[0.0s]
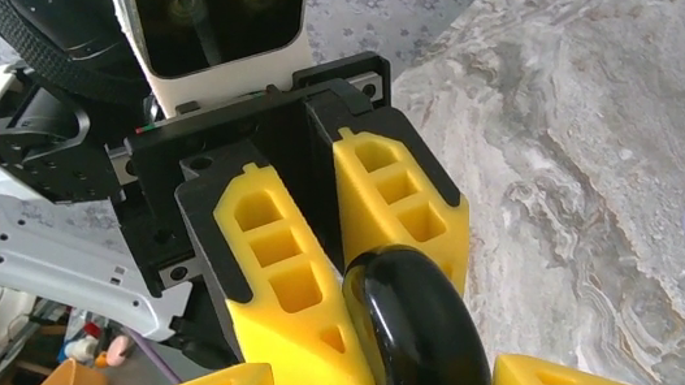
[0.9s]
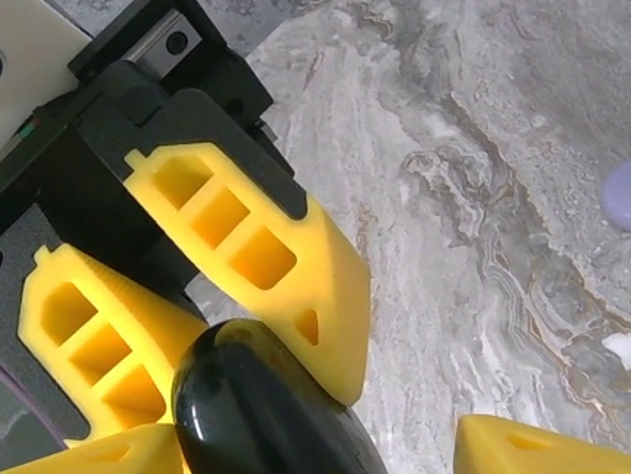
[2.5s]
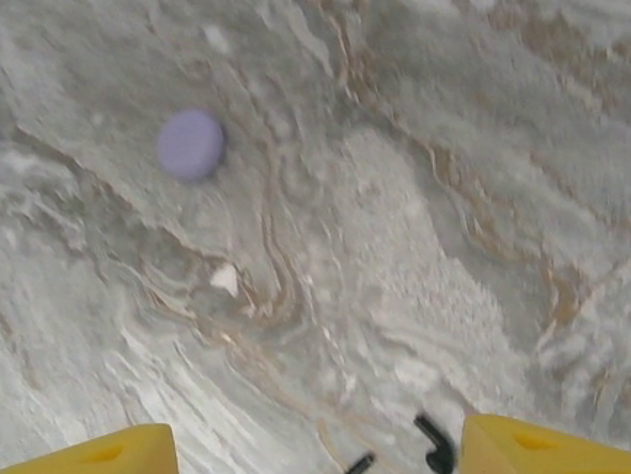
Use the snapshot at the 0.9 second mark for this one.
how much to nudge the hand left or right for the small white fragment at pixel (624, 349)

Right 7.2 in.

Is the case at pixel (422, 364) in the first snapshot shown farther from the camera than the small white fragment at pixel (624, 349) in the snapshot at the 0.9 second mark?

No.

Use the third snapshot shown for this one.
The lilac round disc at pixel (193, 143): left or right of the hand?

Left.

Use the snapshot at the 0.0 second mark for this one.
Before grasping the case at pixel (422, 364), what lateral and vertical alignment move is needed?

Right 0.3 in, up 0.0 in.

